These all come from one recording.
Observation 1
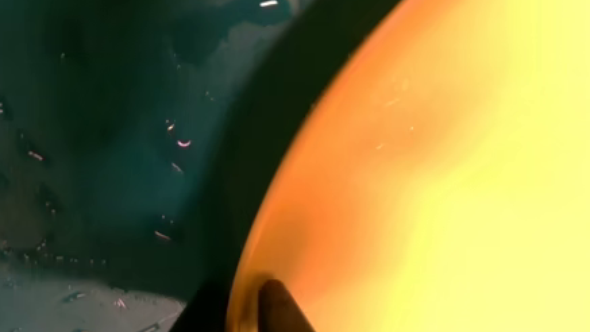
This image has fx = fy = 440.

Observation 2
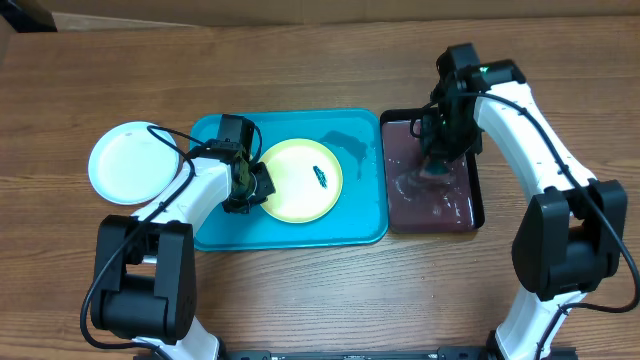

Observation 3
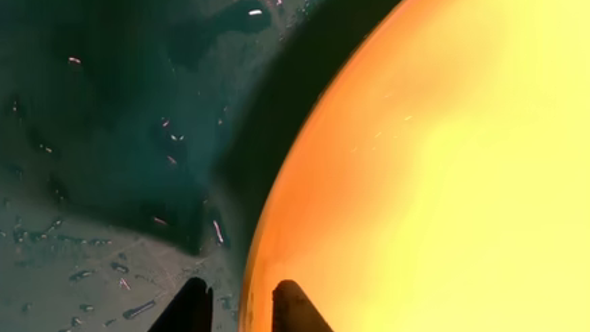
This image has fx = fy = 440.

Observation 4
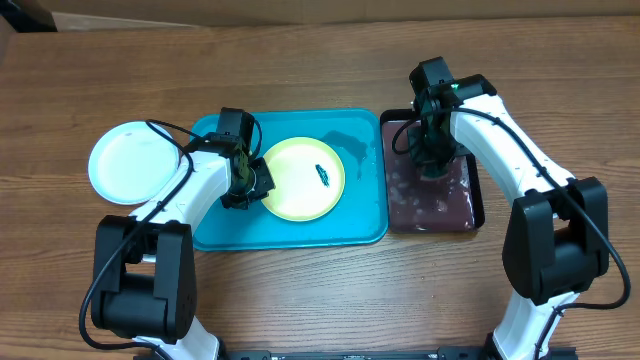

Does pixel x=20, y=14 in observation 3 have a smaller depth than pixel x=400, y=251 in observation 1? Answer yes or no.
yes
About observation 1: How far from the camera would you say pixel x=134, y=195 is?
8 cm
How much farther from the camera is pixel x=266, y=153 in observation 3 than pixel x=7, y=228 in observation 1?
2 cm
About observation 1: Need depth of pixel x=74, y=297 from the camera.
9 cm
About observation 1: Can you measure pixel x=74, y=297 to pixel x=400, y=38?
8 cm
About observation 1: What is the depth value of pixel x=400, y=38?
8 cm
